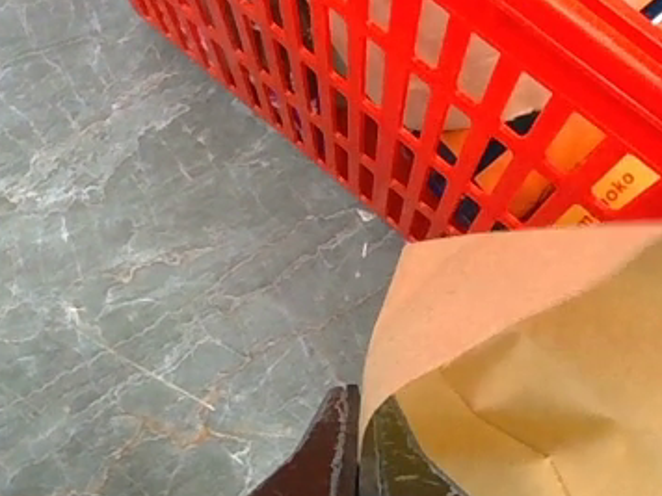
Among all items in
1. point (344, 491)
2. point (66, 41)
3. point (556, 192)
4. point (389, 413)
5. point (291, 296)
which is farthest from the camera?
point (66, 41)

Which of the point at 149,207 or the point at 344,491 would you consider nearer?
the point at 344,491

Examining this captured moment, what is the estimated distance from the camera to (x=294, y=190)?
1.302 ft

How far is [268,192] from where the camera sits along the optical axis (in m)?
0.396

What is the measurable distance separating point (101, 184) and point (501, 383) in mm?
290

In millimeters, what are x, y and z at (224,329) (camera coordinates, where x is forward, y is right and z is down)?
(371, -49, 38)

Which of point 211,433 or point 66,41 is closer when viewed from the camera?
point 211,433

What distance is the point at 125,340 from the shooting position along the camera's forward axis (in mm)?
368

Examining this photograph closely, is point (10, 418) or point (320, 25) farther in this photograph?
point (10, 418)

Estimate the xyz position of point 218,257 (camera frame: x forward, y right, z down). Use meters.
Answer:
(0.383, -0.053, 0.005)

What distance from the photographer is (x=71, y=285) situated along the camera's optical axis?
37.7 cm

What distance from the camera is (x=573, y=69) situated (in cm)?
15.4

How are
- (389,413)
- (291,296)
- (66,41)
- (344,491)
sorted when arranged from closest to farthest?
(344,491) → (389,413) → (291,296) → (66,41)

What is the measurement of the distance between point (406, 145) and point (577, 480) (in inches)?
6.75

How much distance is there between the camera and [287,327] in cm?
37.2

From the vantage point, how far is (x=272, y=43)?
11.80 inches

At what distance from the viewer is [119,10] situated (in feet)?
1.412

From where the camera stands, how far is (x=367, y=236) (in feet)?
1.277

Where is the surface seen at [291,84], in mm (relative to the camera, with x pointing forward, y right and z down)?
(333, -16, -66)

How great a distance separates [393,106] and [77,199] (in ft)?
0.636

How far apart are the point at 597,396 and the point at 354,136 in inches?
7.21

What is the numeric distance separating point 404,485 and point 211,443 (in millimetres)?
273

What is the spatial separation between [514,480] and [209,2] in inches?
9.10
